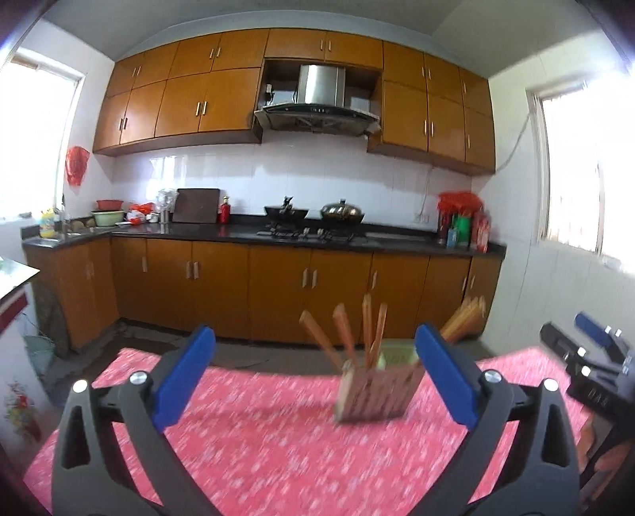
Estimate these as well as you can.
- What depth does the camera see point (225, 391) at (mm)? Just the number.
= 397
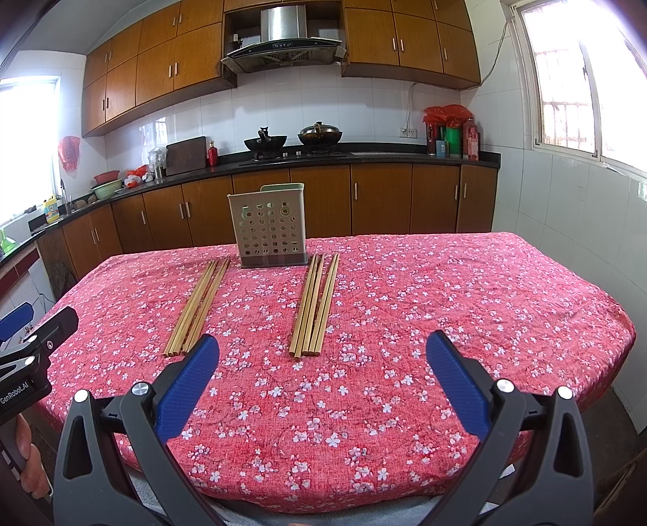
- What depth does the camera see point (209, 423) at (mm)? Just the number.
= 179
